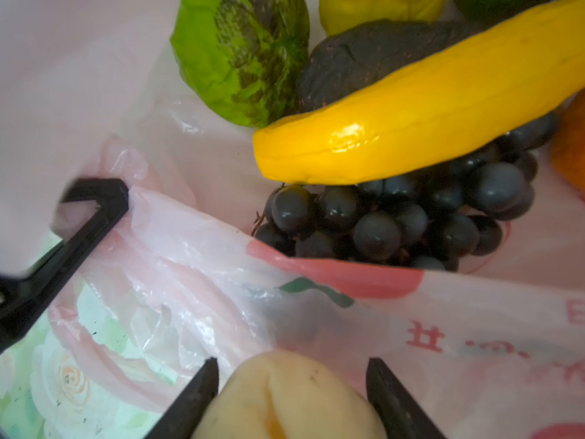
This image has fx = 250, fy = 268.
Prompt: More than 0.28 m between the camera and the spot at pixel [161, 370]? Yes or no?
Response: no

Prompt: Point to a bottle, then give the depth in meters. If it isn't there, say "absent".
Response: absent

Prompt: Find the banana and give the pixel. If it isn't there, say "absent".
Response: [444, 114]

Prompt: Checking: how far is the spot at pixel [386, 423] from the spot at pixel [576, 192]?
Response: 0.137 m

